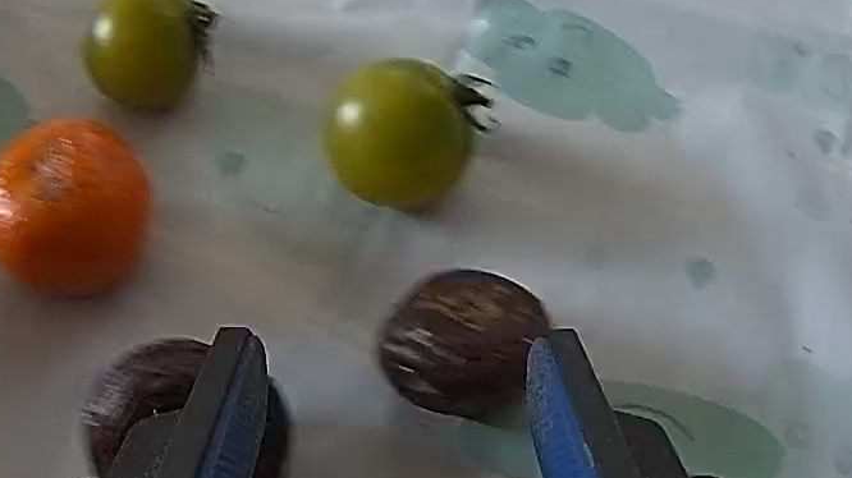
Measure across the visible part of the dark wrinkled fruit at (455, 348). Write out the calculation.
Real span ~ 3.0 cm
Opposite edges: (432, 411), (485, 273)
Span in pixels = sqrt((485 - 432)**2 + (411 - 273)**2) = 148 px
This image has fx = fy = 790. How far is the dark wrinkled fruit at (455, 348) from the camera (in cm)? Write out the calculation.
Distance from the camera = focal length * real span / span in pixels = 790 * 3.0 / 148 = 16.0 cm
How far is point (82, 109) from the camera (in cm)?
22.2
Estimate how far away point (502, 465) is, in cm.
15.2
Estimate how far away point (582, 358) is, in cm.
10.6
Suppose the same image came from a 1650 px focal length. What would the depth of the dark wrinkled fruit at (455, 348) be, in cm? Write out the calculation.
Distance from the camera = focal length * real span / span in pixels = 1650 * 3.0 / 148 = 33.4 cm
